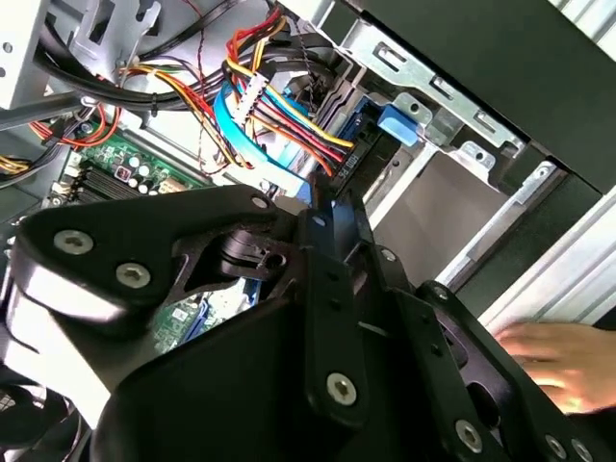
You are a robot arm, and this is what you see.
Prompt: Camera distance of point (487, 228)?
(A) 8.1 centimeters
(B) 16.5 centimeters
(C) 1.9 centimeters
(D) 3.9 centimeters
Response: B

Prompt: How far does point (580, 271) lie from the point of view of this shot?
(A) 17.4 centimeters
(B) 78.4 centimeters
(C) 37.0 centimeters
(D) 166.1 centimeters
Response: C

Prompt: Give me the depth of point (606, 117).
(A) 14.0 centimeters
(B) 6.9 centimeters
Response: A

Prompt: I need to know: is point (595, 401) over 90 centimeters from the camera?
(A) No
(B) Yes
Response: A

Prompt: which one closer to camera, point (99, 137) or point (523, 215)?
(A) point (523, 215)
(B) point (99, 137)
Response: A

